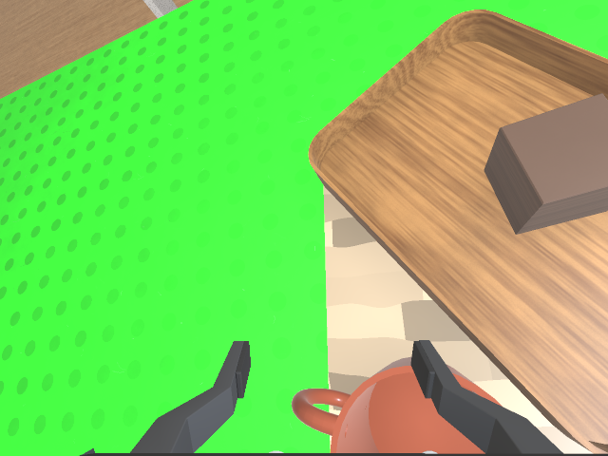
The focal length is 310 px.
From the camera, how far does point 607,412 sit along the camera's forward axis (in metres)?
0.189

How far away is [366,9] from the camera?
379 millimetres

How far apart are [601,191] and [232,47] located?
0.450m

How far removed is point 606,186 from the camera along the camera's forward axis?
178 millimetres

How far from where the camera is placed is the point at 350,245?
11.16 inches

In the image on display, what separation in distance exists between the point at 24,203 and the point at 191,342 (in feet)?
1.334

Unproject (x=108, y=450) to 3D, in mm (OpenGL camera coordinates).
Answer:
(-188, -215, -297)

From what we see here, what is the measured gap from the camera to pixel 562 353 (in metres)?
0.206

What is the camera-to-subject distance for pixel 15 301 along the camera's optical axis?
0.415 meters

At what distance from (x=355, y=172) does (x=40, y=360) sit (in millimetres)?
425

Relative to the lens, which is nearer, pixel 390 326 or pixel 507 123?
pixel 390 326

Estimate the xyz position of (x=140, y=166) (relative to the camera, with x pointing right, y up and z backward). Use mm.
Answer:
(-225, 84, -422)

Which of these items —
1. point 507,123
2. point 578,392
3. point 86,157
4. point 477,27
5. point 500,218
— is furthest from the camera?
point 86,157

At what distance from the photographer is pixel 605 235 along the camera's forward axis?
219mm

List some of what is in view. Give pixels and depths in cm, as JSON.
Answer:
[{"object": "tray", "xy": [459, 218], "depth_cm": 25.6}, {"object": "mug", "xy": [385, 415], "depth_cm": 22.7}, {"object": "cube", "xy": [552, 165], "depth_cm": 19.0}]

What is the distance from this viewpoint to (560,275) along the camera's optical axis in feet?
0.724

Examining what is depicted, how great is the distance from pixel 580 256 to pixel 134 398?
40.5cm

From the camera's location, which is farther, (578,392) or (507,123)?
(507,123)
